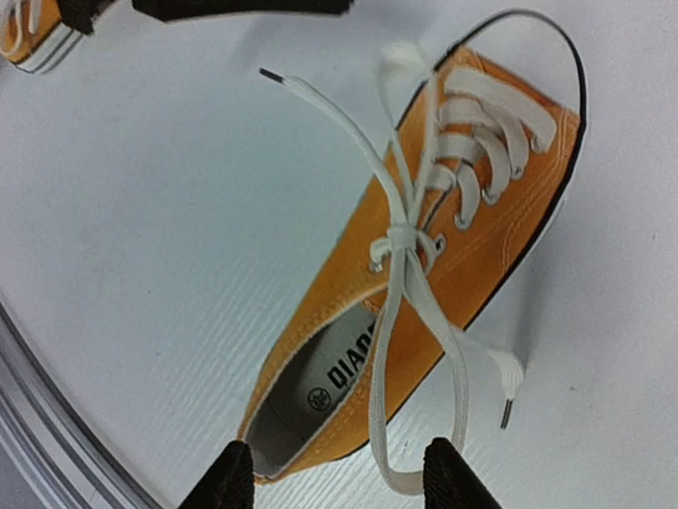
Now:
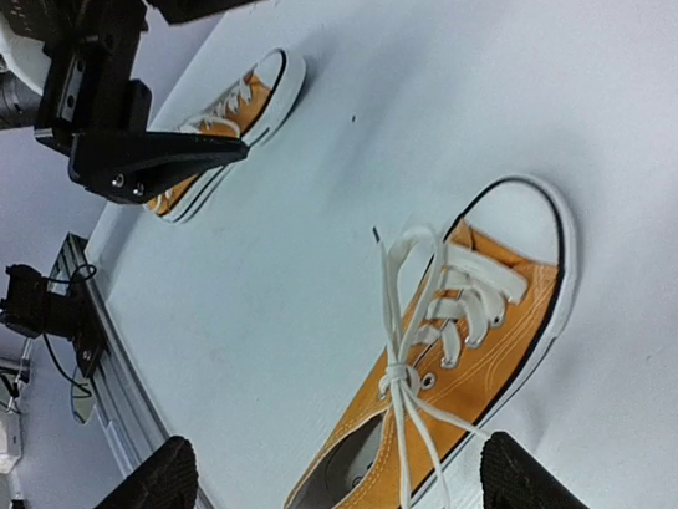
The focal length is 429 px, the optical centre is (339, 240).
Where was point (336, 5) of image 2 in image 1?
out of view
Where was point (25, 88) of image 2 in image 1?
out of view
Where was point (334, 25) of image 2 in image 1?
out of view
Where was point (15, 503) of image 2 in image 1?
out of view
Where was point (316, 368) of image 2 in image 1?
[233, 244]
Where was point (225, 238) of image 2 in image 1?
[101, 85]
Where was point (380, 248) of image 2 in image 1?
[323, 86]
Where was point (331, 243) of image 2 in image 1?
[252, 80]
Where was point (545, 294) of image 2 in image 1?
[567, 146]
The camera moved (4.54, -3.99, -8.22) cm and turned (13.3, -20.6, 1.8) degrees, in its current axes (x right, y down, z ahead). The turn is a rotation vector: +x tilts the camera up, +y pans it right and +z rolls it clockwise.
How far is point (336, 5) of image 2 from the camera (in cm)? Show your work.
In image 1: out of view, so can't triangulate
Depth by eye ~ 47.1 cm
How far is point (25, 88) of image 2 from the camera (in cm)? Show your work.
In image 1: out of view, so can't triangulate
Depth by eye ~ 18.0 cm
